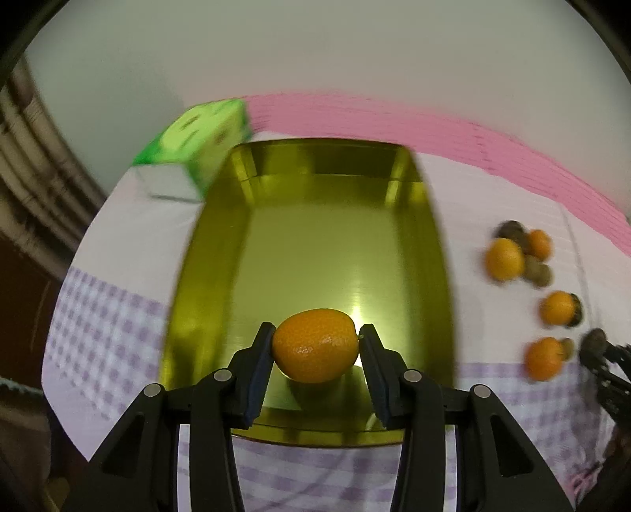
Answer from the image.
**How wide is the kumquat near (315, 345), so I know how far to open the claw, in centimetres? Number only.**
3.8

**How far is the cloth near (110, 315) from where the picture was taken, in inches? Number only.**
7.0

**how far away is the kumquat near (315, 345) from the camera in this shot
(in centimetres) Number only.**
9.5

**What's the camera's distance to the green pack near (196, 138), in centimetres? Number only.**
20.2

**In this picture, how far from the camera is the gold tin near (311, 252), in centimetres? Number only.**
20.4

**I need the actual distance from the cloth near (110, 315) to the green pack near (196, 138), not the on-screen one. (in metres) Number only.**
0.203

